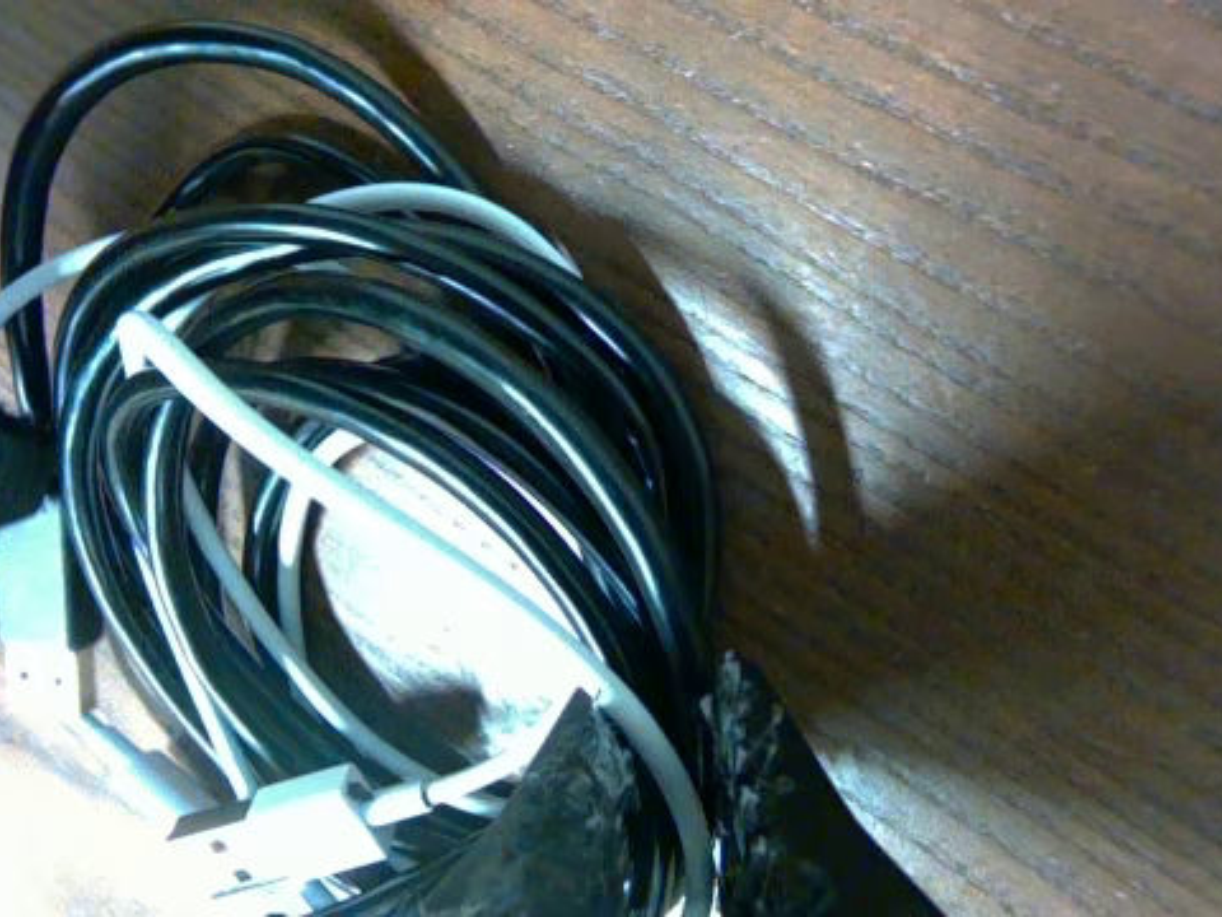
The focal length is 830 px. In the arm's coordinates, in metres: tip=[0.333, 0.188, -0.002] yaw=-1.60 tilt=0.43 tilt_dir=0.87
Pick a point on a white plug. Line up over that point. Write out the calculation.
White plug: pixel (232, 829)
Going straight down, the gripper lands at: (680, 723)
Gap right in the picture: about -0.054 m
Gap up in the picture: about -0.016 m
Picture right, in the arm's axes = (cos(yaw), sin(yaw)) = (cos(-1.60), sin(-1.60)) = (-0.029, -1.000)
Picture up, in the arm's axes = (-sin(yaw), cos(yaw)) = (1.000, -0.029)
Move = gap right * picture right + gap up * picture up = -0.054 * (-0.029, -1.000) + (-0.016) * (1.000, -0.029) = (-0.014, 0.054) m
New position = tip + move = (0.333, 0.188) + (-0.014, 0.054) = (0.319, 0.242) m
Distance to move = sqrt((-0.014)^2 + 0.054^2) = 0.056 m
Lined up before the move (within 0.02 m)? 0.056 >= 0.02, so no
